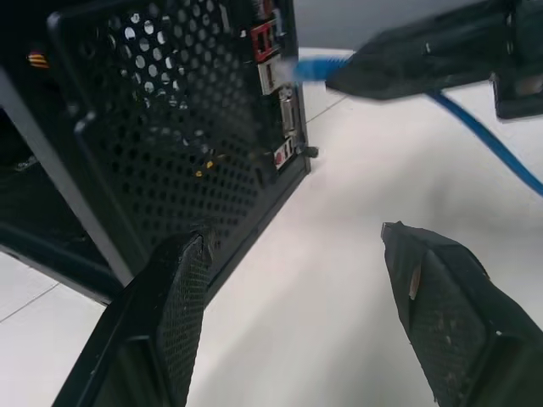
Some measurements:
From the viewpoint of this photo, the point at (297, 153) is 28 cm away.
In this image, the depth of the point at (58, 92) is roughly 11 cm.
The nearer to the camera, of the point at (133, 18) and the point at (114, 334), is the point at (114, 334).
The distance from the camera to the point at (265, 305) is 20 cm.
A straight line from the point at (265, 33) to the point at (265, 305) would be 17 cm long.
